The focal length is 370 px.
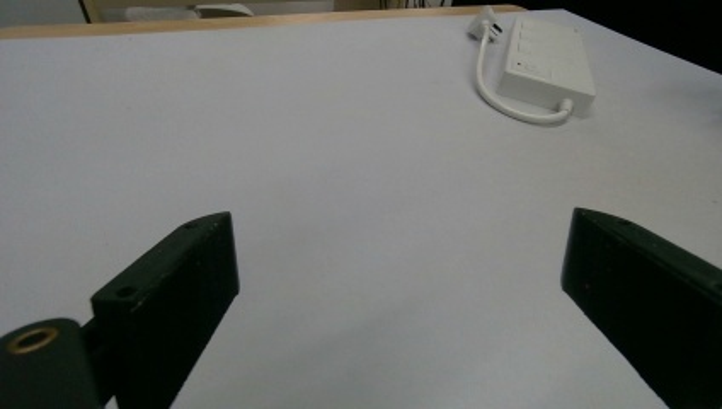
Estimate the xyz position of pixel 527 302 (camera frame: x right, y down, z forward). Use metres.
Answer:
(0.087, 0.051, 0.193)

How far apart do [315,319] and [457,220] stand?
0.359 feet

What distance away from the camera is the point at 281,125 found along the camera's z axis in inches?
11.24

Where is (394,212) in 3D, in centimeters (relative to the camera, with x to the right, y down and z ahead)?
(2.0, 0.5, 23.1)

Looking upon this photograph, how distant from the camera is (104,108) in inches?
10.79

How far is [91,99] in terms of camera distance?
0.279 metres

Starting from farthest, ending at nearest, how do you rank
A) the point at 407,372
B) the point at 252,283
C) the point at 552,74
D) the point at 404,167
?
1. the point at 552,74
2. the point at 404,167
3. the point at 252,283
4. the point at 407,372

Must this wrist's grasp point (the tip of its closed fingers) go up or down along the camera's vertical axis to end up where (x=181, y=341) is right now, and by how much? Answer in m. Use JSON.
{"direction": "down", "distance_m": 0.019}

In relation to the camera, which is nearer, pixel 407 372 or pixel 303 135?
pixel 407 372

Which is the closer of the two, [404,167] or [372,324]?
[372,324]

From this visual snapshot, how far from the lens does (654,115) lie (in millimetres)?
379

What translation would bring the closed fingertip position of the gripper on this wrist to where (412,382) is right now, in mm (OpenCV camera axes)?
(12, 68, 43)

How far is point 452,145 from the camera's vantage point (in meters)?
0.293

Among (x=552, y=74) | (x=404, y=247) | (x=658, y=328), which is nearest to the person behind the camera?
(x=658, y=328)

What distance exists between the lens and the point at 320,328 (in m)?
0.170

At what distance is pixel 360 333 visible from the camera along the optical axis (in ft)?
0.558

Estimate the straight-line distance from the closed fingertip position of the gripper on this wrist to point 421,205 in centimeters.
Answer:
12.8

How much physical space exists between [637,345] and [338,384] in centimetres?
11.3

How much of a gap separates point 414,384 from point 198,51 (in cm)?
35.2

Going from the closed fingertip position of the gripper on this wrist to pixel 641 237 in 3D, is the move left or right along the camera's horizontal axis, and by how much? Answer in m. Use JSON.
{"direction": "right", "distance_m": 0.048}

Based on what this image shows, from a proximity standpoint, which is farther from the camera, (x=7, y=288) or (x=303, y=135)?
(x=303, y=135)

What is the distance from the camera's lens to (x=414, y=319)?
0.179 m

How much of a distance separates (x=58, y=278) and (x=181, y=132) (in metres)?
0.127

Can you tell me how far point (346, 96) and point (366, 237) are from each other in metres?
0.165

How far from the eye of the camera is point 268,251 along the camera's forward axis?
0.198 m

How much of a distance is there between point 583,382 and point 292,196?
0.586 feet

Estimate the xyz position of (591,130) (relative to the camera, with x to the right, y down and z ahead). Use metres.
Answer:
(0.213, -0.069, 0.339)
